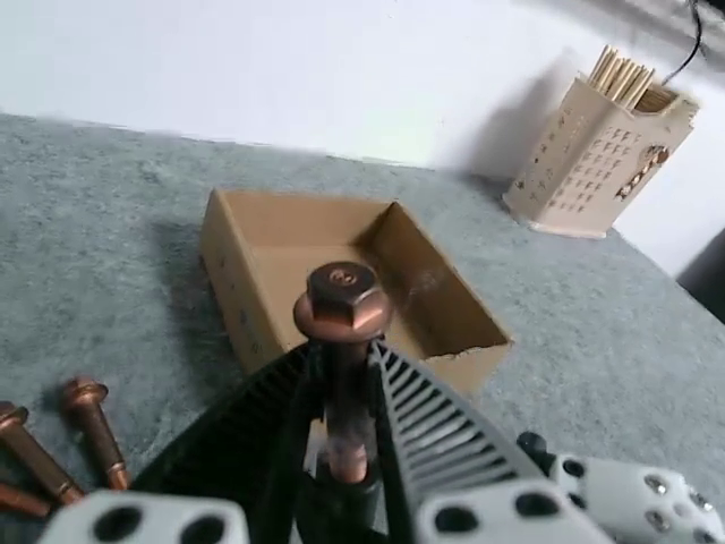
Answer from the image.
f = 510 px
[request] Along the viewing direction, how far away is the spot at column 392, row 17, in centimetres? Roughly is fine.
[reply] 47 centimetres
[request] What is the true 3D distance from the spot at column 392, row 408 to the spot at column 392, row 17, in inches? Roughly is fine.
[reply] 18 inches
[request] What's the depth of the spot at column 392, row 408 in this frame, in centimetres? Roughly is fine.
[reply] 10 centimetres
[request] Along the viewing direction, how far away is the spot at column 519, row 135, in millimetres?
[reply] 652 millimetres
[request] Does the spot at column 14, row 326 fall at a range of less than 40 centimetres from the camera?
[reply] yes
